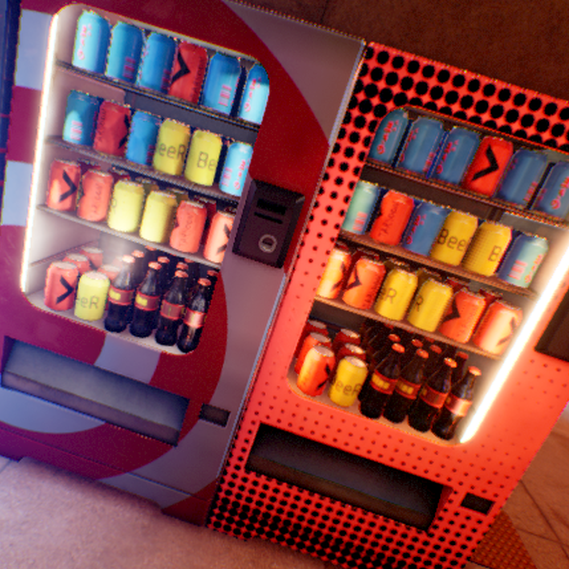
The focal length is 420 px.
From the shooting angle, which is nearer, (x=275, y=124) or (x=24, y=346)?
(x=275, y=124)

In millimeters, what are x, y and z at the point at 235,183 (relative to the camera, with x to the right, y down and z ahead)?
(-192, -381, 1613)

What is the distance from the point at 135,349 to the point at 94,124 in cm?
91

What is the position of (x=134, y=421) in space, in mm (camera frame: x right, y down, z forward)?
(-653, 593, 1781)

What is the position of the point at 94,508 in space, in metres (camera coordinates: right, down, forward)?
(-0.84, 0.99, 1.79)

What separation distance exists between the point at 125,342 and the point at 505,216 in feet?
6.02

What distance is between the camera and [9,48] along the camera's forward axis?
4.63 feet

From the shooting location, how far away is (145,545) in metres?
1.71

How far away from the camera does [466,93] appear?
53.4 inches

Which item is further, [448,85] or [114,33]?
[114,33]

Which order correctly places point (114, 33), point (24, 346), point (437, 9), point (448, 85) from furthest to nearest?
point (437, 9) → point (24, 346) → point (114, 33) → point (448, 85)

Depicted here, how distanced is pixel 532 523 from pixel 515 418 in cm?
162

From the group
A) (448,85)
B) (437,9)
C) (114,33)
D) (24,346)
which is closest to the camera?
(448,85)

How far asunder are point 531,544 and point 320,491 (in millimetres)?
1594

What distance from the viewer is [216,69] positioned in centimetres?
151

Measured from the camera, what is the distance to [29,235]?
1628 mm

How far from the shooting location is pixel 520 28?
203 centimetres

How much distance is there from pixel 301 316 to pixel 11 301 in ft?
3.86

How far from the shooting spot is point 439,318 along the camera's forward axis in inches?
67.4

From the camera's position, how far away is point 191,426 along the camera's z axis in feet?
5.74

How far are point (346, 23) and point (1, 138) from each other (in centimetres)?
160

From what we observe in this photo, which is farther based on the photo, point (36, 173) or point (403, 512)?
point (403, 512)

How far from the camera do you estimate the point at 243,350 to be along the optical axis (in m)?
1.64
